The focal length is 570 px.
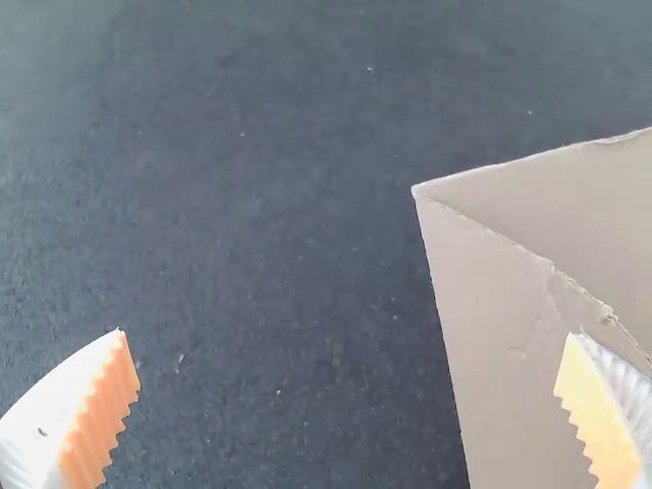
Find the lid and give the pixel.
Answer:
(531,306)

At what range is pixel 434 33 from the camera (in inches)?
16.27

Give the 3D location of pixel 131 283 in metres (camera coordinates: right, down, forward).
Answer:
(-0.127, 0.017, 0.305)

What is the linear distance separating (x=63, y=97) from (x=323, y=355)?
0.927 ft

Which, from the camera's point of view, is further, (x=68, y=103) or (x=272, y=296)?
(x=68, y=103)

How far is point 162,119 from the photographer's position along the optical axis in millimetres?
359

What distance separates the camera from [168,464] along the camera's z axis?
262 mm

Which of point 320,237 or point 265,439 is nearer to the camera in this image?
point 265,439

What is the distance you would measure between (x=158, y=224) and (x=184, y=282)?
0.142ft

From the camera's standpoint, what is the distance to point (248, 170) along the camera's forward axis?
0.343m

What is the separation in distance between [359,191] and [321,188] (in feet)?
0.075

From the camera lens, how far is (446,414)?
28.5 cm

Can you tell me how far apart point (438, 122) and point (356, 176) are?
7.4cm

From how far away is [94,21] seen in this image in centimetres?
40.9

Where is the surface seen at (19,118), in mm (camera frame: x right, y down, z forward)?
(-262, -108, 357)

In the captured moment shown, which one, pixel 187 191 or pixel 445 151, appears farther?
pixel 445 151

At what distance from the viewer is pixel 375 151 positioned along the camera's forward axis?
1.166ft

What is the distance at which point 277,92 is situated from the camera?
14.72 inches
